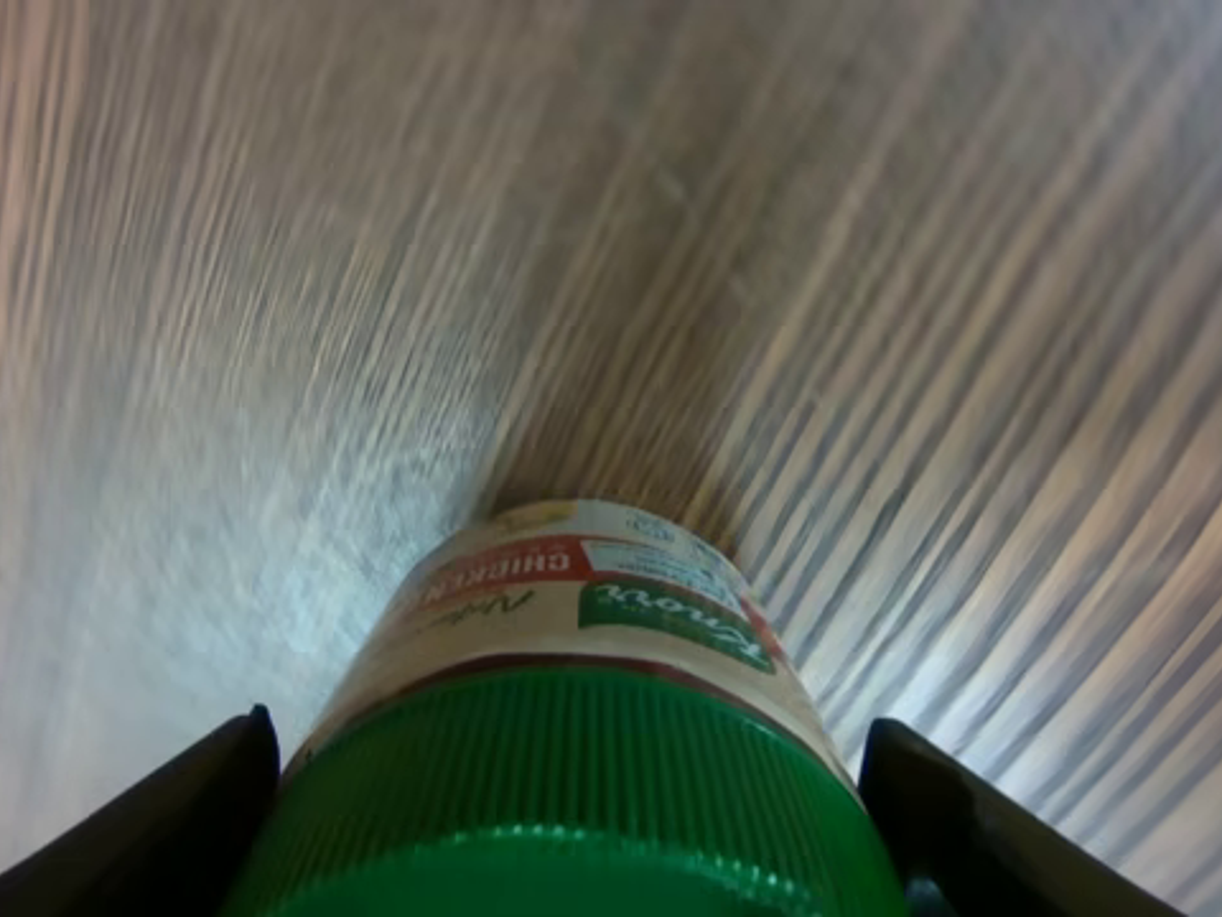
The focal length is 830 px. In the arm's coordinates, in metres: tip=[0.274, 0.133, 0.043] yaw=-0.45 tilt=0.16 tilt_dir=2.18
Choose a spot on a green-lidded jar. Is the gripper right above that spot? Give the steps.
Green-lidded jar: at (568, 760)
Spot straight below the gripper: (614, 545)
Error right in the image: about 0.003 m
Error up in the image: about 0.018 m (measured parallel to the ground, though from here the point appears below the landing spot)
Image right, in the arm's axes = (cos(yaw), sin(yaw)) = (cos(-0.45), sin(-0.45)) = (0.900, -0.435)
Image up, in the arm's axes = (-sin(yaw), cos(yaw)) = (0.435, 0.900)
Move = error right * image right + error up * image up = 0.003 * (0.900, -0.435) + 0.018 * (0.435, 0.900) = (0.011, 0.015) m
Target = tip + move = (0.274, 0.133) + (0.011, 0.015) = (0.285, 0.148) m
Distance to move = sqrt(0.011^2 + 0.015^2) = 0.019 m
Lined up (within 0.02 m)? 0.019 < 0.02, so yes
